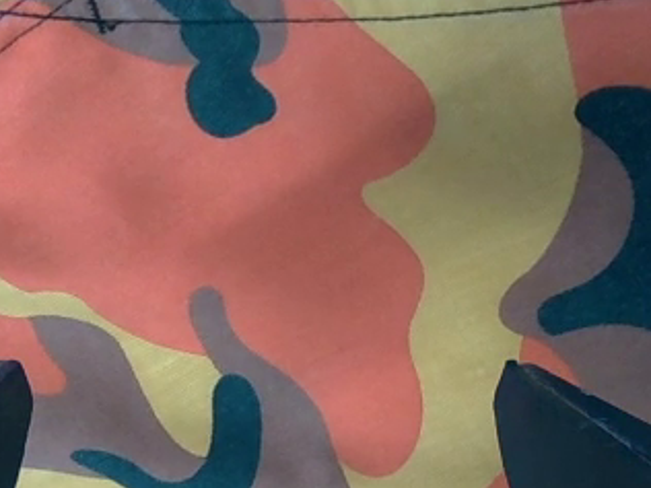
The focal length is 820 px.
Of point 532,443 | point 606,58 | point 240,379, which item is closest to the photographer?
point 532,443

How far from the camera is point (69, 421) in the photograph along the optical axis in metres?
0.230

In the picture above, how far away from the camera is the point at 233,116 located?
203 mm

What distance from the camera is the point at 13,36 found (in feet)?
0.655

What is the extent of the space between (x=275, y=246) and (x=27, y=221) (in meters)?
0.067

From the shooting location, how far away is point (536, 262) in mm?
201

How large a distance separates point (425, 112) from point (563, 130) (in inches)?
1.23

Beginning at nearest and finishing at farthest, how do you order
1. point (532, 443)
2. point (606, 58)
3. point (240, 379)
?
point (532, 443) → point (606, 58) → point (240, 379)

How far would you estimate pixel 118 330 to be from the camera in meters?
0.220

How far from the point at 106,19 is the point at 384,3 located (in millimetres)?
69

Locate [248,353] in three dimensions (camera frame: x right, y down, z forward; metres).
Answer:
(-0.021, 0.030, 0.219)

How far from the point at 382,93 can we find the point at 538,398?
0.304 feet

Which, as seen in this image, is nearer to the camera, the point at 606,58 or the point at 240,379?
the point at 606,58

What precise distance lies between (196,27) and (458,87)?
6.5 centimetres

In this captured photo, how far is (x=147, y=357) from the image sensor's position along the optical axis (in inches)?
8.73

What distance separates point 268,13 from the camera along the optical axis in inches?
7.70

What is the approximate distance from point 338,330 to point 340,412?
0.92 inches

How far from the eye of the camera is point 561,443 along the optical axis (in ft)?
0.383

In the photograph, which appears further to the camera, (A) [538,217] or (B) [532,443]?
(A) [538,217]

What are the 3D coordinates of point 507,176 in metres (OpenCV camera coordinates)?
(0.042, -0.016, 0.195)

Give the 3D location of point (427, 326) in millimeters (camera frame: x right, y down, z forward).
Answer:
(26, 21, 211)

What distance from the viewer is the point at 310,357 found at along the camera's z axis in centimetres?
21.9
